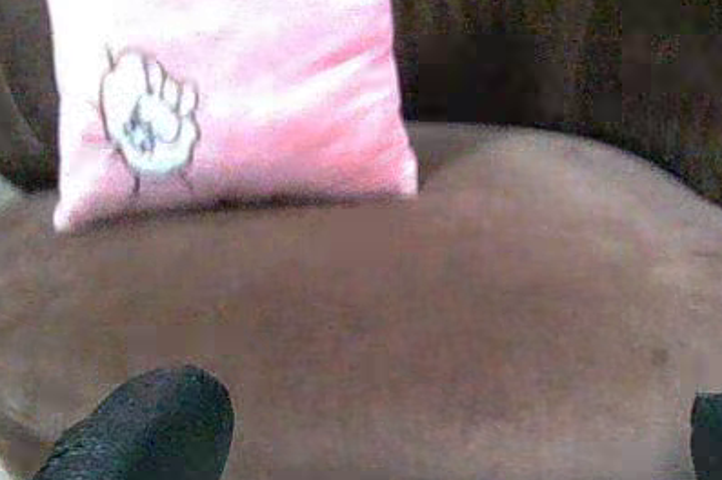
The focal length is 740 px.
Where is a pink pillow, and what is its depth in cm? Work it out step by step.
Pixel: (226, 64)
Endpoints: (57, 74), (391, 55)
Span in the image = √((391 - 57)² + (74 - 55)²) = 335 px
Actual span ≈ 24.2 cm
Distance from the camera = focal length × actual span / span in the image = 740 × 24.2 / 335 = 53.5 cm
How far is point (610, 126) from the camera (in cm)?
71.0
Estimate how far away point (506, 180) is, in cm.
60.4
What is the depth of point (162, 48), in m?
0.503
